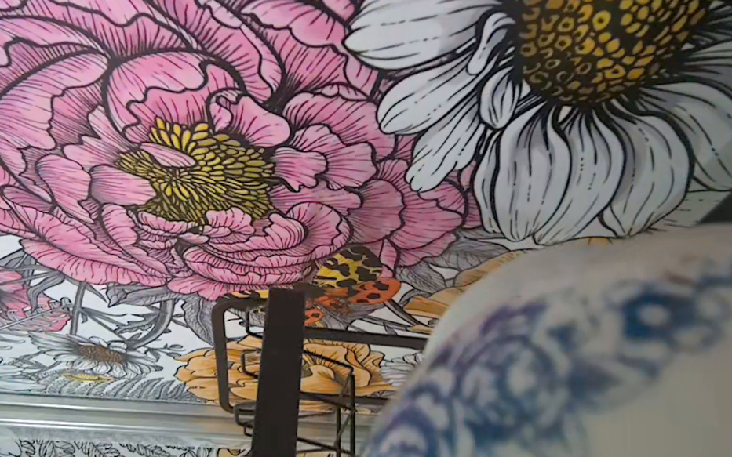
real distance pixel (35, 336) to pixel (489, 159) - 47.5 centimeters
depth of pixel (489, 159) - 29.1 centimeters
pixel (382, 29) ↔ pixel (328, 232) distance - 15.9 centimeters
